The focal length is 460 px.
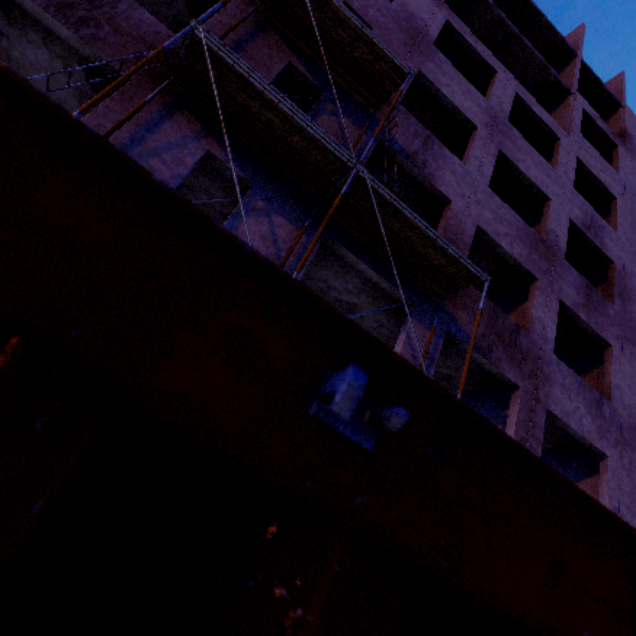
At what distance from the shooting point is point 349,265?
1210 centimetres

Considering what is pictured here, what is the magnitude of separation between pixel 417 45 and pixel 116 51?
10.1 metres

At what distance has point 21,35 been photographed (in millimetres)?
10187

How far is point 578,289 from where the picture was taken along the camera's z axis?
15.6 metres

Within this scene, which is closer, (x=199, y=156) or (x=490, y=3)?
(x=199, y=156)

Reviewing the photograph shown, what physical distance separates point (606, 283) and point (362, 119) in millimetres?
12519

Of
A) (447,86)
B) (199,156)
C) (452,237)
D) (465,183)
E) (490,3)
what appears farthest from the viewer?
(490,3)

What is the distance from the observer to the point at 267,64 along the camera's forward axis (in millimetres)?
11185

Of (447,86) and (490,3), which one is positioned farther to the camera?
(490,3)

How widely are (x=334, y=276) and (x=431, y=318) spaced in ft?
9.60

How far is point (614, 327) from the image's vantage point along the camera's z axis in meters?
16.1

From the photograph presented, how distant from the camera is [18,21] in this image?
9.87 meters

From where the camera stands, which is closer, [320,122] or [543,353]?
[320,122]

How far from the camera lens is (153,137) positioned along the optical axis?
9.18 m

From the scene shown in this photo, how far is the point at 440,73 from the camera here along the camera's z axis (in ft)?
49.3

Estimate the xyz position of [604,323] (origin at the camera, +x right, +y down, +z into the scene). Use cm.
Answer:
(1021, 14, 1580)

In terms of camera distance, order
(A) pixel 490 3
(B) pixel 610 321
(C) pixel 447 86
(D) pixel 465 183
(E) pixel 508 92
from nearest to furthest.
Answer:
(D) pixel 465 183, (C) pixel 447 86, (B) pixel 610 321, (E) pixel 508 92, (A) pixel 490 3

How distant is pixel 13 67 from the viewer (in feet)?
36.6

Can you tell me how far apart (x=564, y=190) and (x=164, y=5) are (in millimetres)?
15160

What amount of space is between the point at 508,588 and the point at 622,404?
17.7m

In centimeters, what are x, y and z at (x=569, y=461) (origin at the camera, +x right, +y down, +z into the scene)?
(835, 464, 1524)

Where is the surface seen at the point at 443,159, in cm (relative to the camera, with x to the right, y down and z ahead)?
(396, -498, 1375)

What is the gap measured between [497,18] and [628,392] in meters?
16.9
